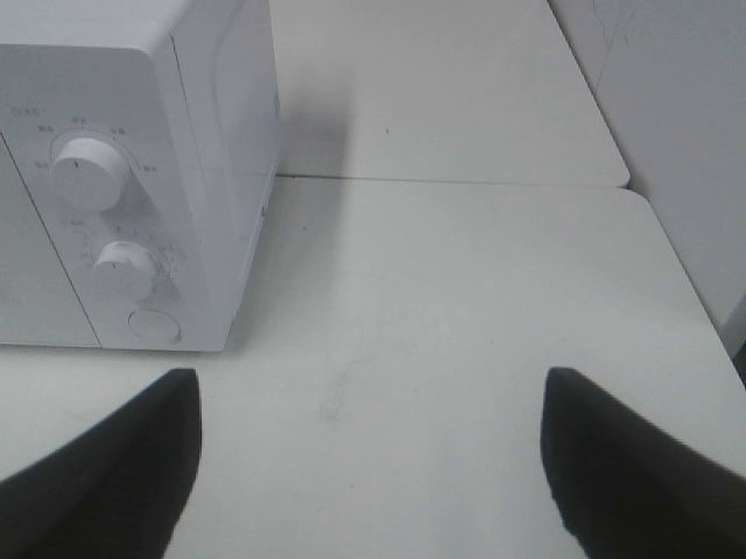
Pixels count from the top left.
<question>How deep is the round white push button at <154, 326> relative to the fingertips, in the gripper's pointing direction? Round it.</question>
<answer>About 0.28 m.</answer>
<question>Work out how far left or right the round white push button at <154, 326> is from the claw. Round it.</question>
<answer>0.15 m to the left.</answer>
